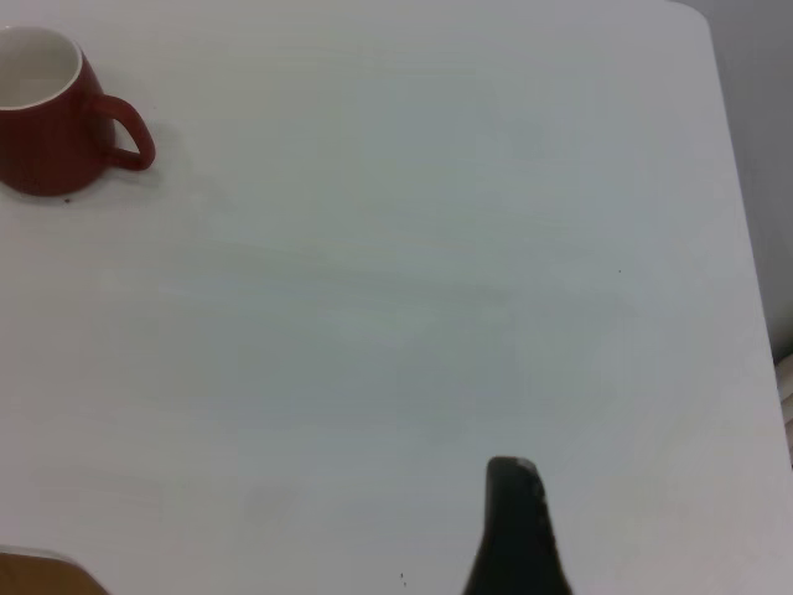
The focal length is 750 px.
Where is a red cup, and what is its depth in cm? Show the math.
Position in the image: (58, 148)
Opposite edges: (77, 46), (77, 189)
Size in the image = 189 − 46 = 143 px
Real size ≈ 10.4 cm
Depth = focal length × real size / size in the image = 750 × 10.4 / 143 = 54.5 cm
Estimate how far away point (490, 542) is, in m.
0.096
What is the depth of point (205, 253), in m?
0.544
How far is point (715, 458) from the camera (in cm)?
50.1
